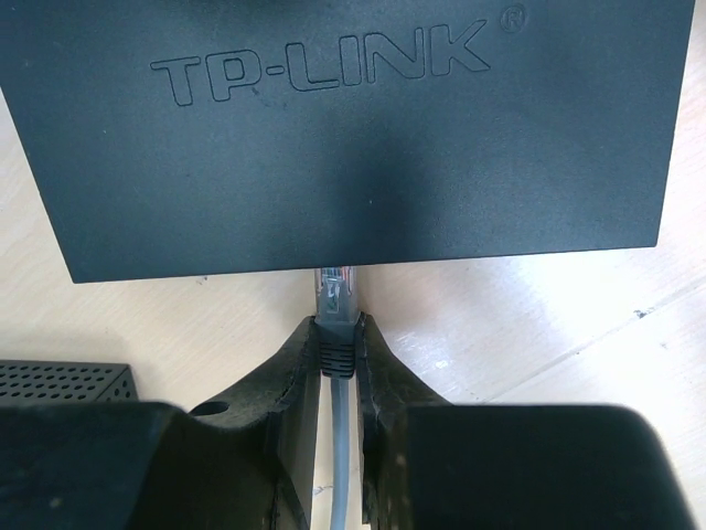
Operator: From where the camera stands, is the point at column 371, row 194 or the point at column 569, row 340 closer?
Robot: point at column 371, row 194
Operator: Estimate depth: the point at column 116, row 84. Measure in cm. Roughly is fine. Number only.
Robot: 10
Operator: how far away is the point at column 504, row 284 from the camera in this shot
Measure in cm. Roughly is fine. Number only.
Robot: 14
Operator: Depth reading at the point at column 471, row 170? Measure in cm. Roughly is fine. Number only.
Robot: 10
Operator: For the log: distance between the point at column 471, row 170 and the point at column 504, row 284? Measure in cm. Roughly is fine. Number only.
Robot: 5
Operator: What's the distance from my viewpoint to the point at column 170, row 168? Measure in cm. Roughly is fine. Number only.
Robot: 11
